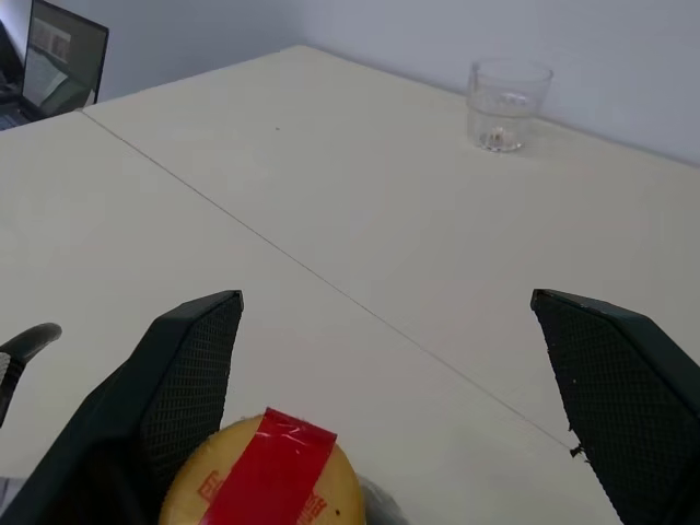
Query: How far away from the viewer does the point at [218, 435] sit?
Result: about 7.3 centimeters
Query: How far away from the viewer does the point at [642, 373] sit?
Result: about 6.6 centimeters
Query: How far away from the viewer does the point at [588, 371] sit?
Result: about 8.1 centimeters
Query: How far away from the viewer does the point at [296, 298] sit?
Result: about 31.2 centimeters
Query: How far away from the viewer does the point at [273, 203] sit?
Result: about 39.8 centimeters
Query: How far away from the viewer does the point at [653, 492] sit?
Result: about 6.4 centimeters
